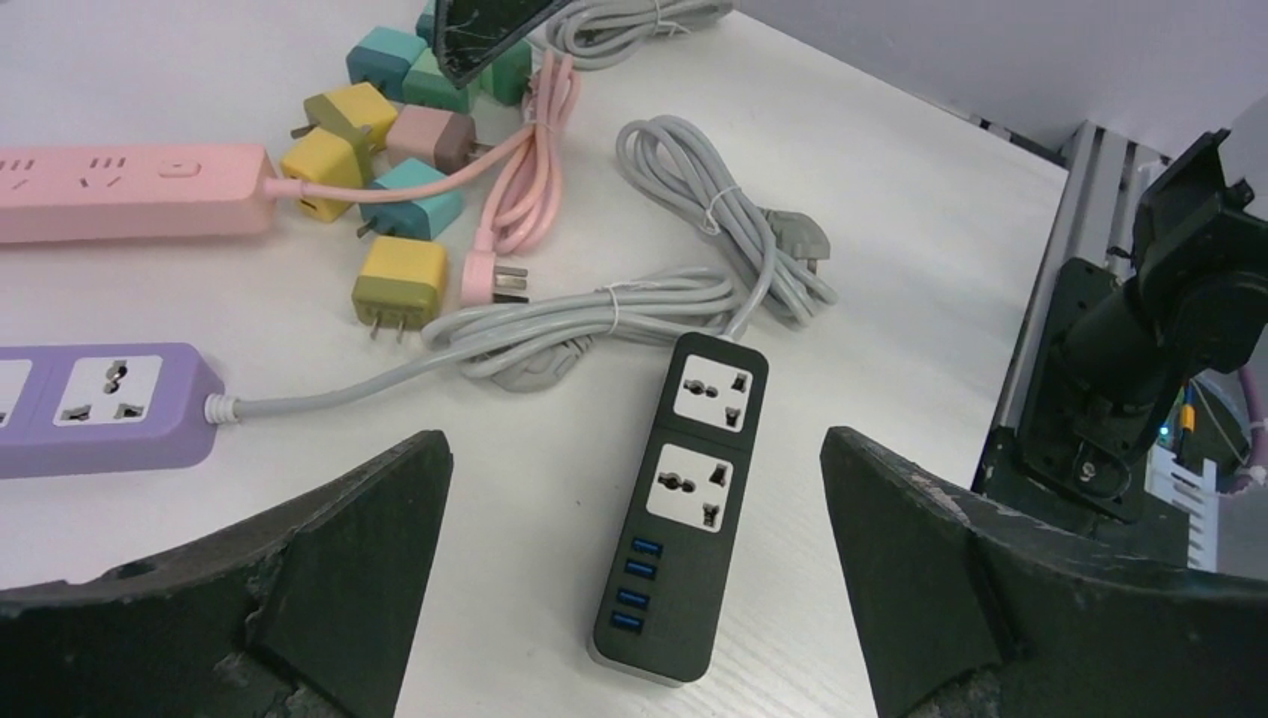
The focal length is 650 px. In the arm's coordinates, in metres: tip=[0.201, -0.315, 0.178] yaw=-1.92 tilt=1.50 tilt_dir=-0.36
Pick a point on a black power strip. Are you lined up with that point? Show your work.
Black power strip: pixel (667, 576)
Going straight down, the gripper lands at: (585, 620)
Gap right in the image ~ 0.031 m
Gap up in the image ~ 0.010 m
Image right, in the arm's axes = (cos(yaw), sin(yaw)) = (cos(-1.92), sin(-1.92)) = (-0.342, -0.940)
Image up, in the arm's axes = (-sin(yaw), cos(yaw)) = (0.940, -0.342)
Move = gap right * image right + gap up * image up = 0.031 * (-0.342, -0.940) + 0.010 * (0.940, -0.342) = (-0.001, -0.033) m
Goal = tip + move = (0.201, -0.315) + (-0.001, -0.033) = (0.200, -0.348) m
Distance to move = sqrt((-0.001)**2 + (-0.033)**2) = 0.033 m
Lined up (within 0.02 m)? 0.033 >= 0.02, so no
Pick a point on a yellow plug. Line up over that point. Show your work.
Yellow plug: pixel (398, 290)
Going straight down, the gripper lands at: (585, 620)
Gap right in the image ~ -0.106 m
Gap up in the image ~ 0.153 m
Image right, in the arm's axes = (cos(yaw), sin(yaw)) = (cos(-1.92), sin(-1.92)) = (-0.342, -0.940)
Image up, in the arm's axes = (-sin(yaw), cos(yaw)) = (0.940, -0.342)
Move = gap right * image right + gap up * image up = -0.106 * (-0.342, -0.940) + 0.153 * (0.940, -0.342) = (0.180, 0.047) m
Goal = tip + move = (0.201, -0.315) + (0.180, 0.047) = (0.381, -0.268) m
Distance to move = sqrt(0.180**2 + 0.047**2) = 0.186 m
Already lined up (within 0.02 m)? 0.186 >= 0.02, so no
